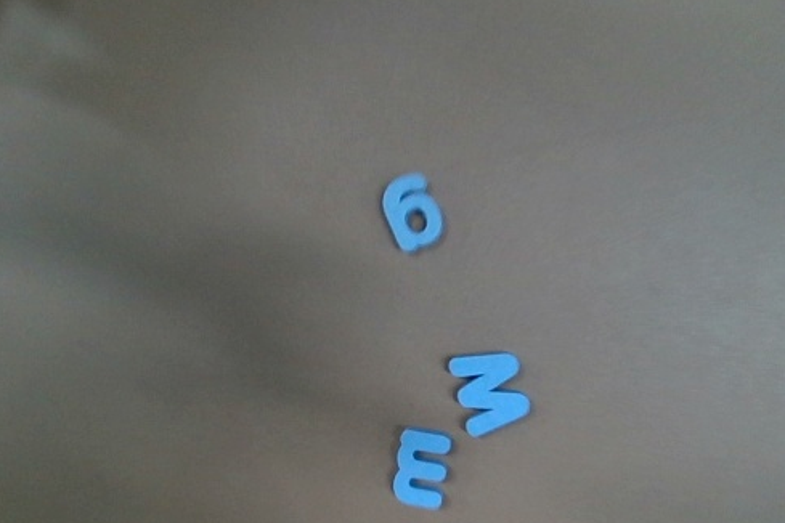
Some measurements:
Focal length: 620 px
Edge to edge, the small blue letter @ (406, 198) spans 2.4 centimeters.
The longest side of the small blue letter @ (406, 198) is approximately 3.4 centimeters.
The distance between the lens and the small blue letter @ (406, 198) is 28.9 centimeters.
